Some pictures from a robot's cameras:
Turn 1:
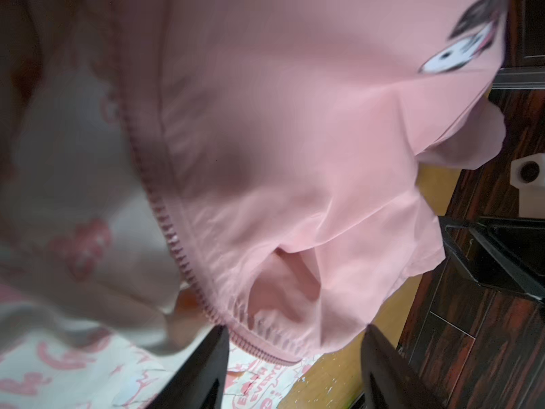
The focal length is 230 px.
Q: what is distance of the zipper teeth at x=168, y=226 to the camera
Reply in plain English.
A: Around 8.7 centimetres.
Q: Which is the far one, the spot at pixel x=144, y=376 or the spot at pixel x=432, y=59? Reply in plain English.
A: the spot at pixel x=144, y=376
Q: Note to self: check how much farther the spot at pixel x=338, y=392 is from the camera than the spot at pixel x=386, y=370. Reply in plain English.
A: by 32.3 centimetres
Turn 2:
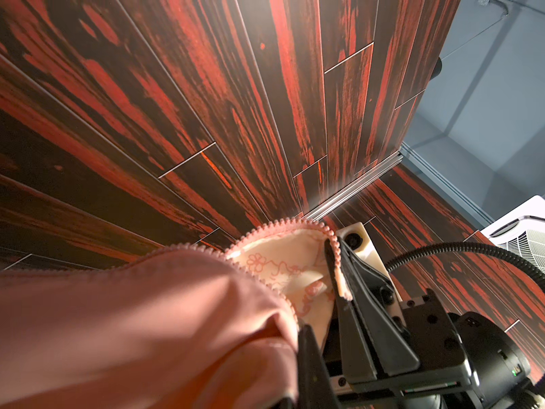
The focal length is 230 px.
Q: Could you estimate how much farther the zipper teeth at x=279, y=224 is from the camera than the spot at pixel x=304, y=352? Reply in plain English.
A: 6.8 centimetres more distance.
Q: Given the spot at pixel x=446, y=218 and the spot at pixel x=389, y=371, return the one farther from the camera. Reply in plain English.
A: I think the spot at pixel x=446, y=218.
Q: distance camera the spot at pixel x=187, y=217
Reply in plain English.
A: Estimated at 51.1 centimetres.
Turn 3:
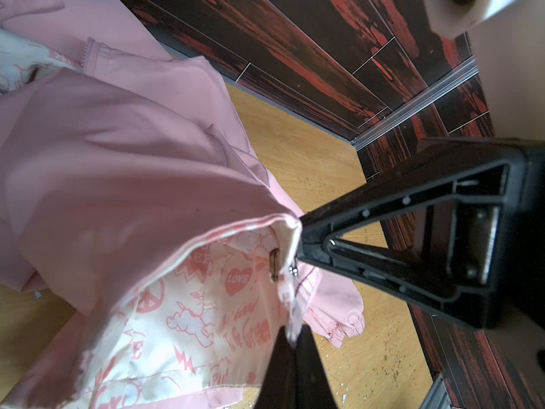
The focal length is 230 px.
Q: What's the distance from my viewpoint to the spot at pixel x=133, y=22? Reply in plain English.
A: The depth is 34.6 centimetres.
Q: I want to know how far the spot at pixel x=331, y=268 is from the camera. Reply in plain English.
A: Somewhere near 10.1 centimetres.
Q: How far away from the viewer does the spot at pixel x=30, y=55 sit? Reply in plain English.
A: Somewhere near 23.3 centimetres.
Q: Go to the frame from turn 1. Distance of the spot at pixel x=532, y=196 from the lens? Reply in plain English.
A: The spot at pixel x=532, y=196 sits about 21.5 centimetres away.
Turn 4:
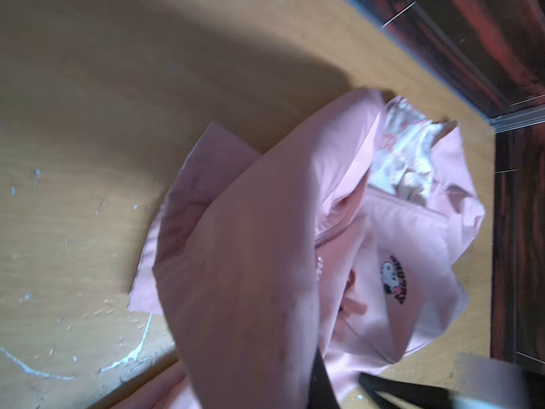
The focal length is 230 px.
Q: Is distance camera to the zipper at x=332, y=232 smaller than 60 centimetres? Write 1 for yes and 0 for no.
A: 1
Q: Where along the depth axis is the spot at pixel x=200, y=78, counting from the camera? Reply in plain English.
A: 24.4 centimetres.
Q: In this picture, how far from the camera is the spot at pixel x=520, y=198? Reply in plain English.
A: The spot at pixel x=520, y=198 sits about 56.2 centimetres away.
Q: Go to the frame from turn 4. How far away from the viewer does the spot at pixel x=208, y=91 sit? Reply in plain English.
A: Roughly 24.7 centimetres.
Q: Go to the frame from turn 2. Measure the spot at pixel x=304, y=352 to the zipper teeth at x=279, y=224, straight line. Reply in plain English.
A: roughly 7.6 centimetres
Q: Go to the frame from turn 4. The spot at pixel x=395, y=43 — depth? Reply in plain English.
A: About 39.7 centimetres from the camera.
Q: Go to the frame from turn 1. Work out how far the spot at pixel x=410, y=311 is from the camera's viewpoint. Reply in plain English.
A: I'd estimate 64.2 centimetres.
